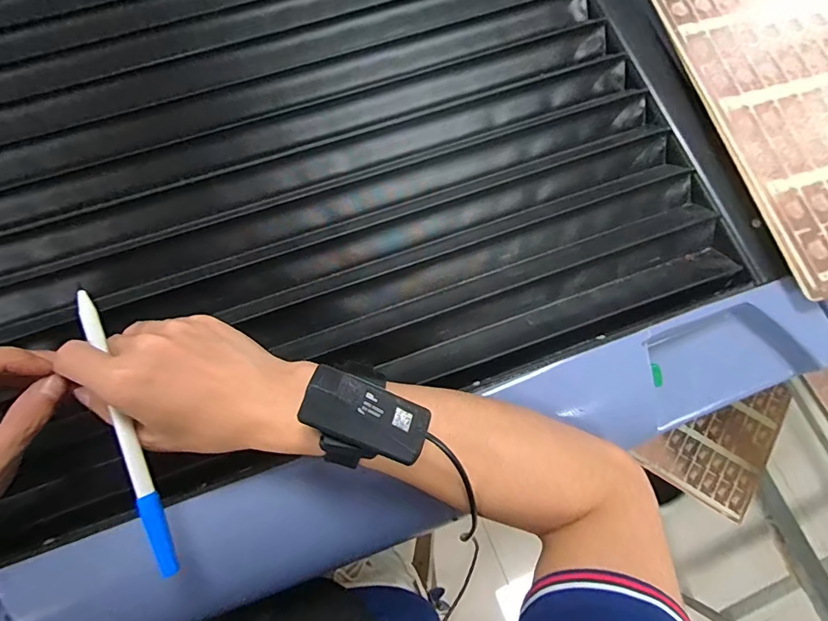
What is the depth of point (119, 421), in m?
0.258
